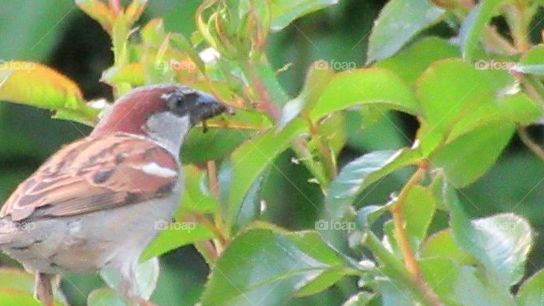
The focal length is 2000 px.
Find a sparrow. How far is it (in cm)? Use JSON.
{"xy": [98, 202], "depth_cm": 100.9}
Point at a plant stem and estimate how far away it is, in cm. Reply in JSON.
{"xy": [413, 262], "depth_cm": 76.7}
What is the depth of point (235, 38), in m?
0.753
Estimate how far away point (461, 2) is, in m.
0.786
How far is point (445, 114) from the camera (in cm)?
73.1
